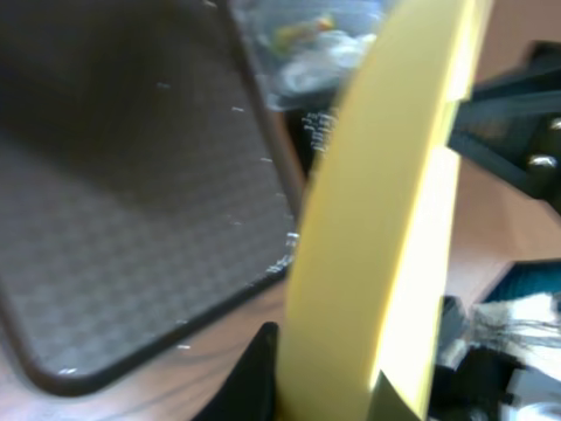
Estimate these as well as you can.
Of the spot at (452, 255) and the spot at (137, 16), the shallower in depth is the spot at (137, 16).
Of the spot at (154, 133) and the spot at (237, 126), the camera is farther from the spot at (237, 126).
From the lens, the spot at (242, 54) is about 440 mm away.
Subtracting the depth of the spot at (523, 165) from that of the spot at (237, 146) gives 230 mm.
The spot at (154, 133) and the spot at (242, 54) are 151 mm apart.
